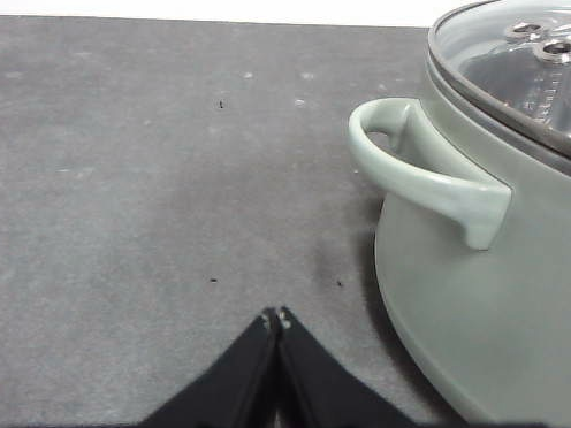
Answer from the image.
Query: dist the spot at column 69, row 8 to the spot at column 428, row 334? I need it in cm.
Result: 68.2 centimetres
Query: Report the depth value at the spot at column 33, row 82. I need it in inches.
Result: 20.4 inches from the camera.
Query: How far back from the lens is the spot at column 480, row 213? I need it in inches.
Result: 6.7 inches.
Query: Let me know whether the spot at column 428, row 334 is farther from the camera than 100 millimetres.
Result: Yes.
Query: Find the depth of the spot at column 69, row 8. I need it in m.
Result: It's about 0.705 metres away.
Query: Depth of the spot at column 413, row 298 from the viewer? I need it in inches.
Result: I'd estimate 9.0 inches.
